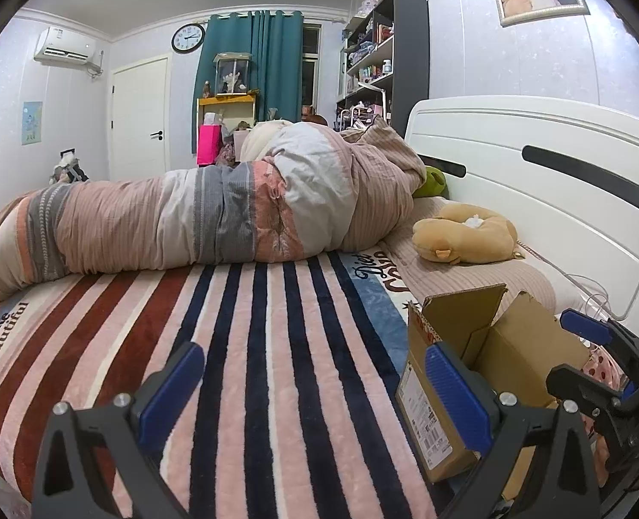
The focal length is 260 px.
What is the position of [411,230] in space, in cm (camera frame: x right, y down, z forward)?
(26.7, -8.4, 72.6)

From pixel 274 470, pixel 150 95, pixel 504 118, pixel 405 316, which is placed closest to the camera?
pixel 274 470

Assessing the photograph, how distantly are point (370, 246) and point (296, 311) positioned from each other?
0.374m

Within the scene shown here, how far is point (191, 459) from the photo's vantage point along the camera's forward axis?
213 mm

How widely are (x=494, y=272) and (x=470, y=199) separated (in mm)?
539

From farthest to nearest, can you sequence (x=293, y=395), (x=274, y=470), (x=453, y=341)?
(x=293, y=395) > (x=453, y=341) > (x=274, y=470)

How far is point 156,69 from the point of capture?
2.001 m

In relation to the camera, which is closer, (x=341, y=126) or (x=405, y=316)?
(x=405, y=316)

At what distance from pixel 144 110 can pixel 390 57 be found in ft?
8.881

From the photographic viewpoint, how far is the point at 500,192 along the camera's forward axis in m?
0.734

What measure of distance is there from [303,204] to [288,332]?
29.7 centimetres

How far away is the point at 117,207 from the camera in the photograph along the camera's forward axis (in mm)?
487

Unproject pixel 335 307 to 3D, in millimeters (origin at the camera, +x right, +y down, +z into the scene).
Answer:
(33, 98, 529)

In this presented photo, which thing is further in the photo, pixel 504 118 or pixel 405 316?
pixel 504 118

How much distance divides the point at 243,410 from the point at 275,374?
0.256ft

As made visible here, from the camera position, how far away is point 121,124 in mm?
2191

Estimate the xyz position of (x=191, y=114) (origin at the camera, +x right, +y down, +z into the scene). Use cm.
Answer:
(-143.2, -166.2, 238.2)

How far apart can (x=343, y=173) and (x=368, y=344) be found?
0.387 metres

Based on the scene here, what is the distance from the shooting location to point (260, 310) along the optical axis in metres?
0.506

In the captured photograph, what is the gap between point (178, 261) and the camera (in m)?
0.591

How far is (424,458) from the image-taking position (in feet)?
0.729

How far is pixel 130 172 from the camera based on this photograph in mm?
2492

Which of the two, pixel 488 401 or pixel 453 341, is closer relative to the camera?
pixel 488 401
